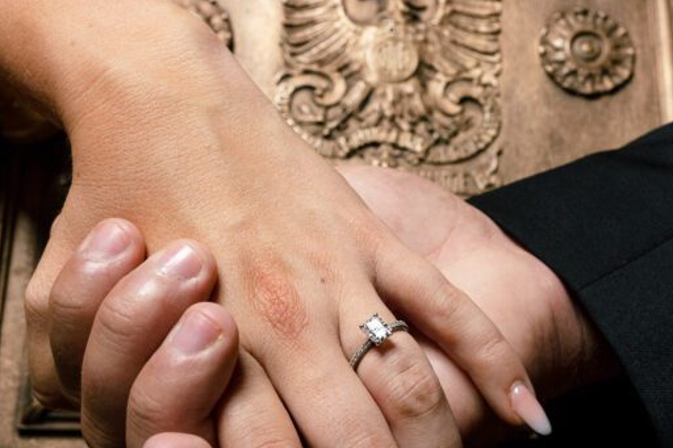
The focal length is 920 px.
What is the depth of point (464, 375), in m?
0.247
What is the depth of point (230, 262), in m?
0.239
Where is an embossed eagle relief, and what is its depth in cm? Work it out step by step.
Position in the image: (396, 74)
Opposite edges: (285, 12), (498, 128)
Span in pixels = sqrt((498 - 285)^2 + (128 - 12)^2) = 243 px
Real span ≈ 10.5 cm
Distance from the camera = focal length * real span / span in pixels = 920 * 10.5 / 243 = 39.8 cm
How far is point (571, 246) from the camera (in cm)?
26.2
